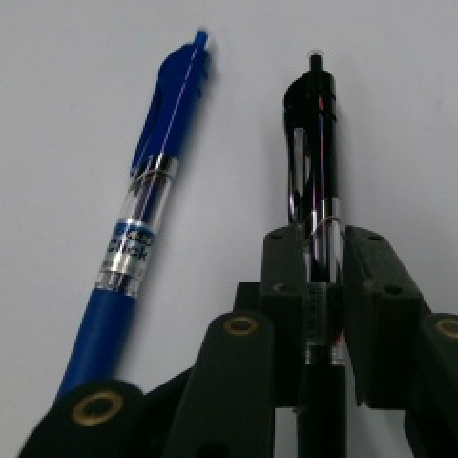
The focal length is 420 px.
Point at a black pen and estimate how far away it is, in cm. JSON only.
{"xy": [312, 172], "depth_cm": 10.7}
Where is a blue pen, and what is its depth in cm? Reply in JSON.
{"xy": [147, 205], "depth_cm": 12.1}
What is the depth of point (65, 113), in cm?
14.4
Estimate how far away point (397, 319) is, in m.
0.07
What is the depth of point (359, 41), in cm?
15.3
